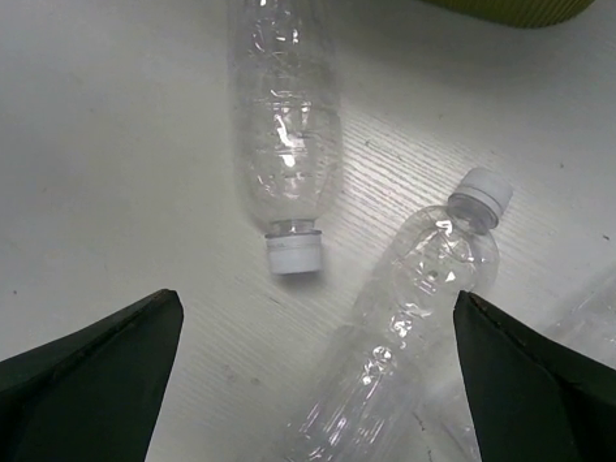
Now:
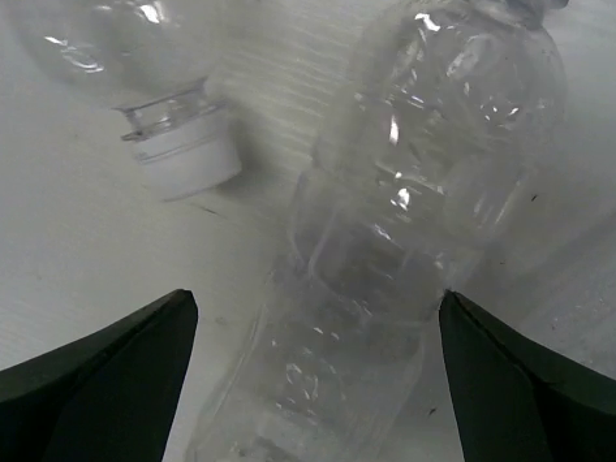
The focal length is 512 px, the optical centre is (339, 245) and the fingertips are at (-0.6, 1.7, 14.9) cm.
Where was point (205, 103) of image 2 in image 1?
[313, 229]
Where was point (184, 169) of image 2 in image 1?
[297, 257]
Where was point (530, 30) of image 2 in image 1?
[480, 235]
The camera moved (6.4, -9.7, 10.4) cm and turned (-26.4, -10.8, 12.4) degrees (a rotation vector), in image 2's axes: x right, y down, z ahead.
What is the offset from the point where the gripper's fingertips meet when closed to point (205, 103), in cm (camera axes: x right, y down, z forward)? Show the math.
In image 1: (313, 229)
Lens distortion: small
Corrected for the turn = (313, 229) rotated by (26.4, 10.8, -12.4) degrees = (382, -33)
Parallax in x = 382 - 205 = 177 px
Pixels from centre = 382 - 339 = 43 px
Depth = (focal length · move right - pixels from centre · move ahead) / parallax = (512 · 6.4 - 43 · 10.4) / 177 = (3276.8 - 447.2) / 177 = 2829.6 / 177 = 16.0 cm
Right of the camera = (x - centre x) · depth / focal length = (205 - 339) · 16.0 / 512 = -4.2 cm
Down from the camera = (y - centre y) · depth / focal length = (103 - 245) · 16.0 / 512 = -4.4 cm
From the fingertips = (right, down, depth) - fingertips = (-4.2, -4.4, 16.0) - (-0.6, 1.7, 14.9) = (-3.6, -6.1, 1.1) cm
Between the fingers? no
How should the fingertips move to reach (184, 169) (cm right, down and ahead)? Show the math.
In image 1: (297, 257)
Lens distortion: small
Corrected for the turn = (297, 257) rotated by (26.4, 10.8, -12.4) degrees = (372, 6)
Parallax in x = 372 - 184 = 188 px
Pixels from centre = 372 - 339 = 33 px
Depth = (focal length · move right - pixels from centre · move ahead) / parallax = (512 · 6.4 - 33 · 10.4) / 188 = (3276.8 - 343.2) / 188 = 2933.6 / 188 = 15.6 cm
Right of the camera = (x - centre x) · depth / focal length = (184 - 339) · 15.6 / 512 = -4.7 cm
Down from the camera = (y - centre y) · depth / focal length = (169 - 245) · 15.6 / 512 = -2.3 cm
From the fingertips = (right, down, depth) - fingertips = (-4.7, -2.3, 15.6) - (-0.6, 1.7, 14.9) = (-4.1, -4.0, 0.7) cm
Between the fingers? no
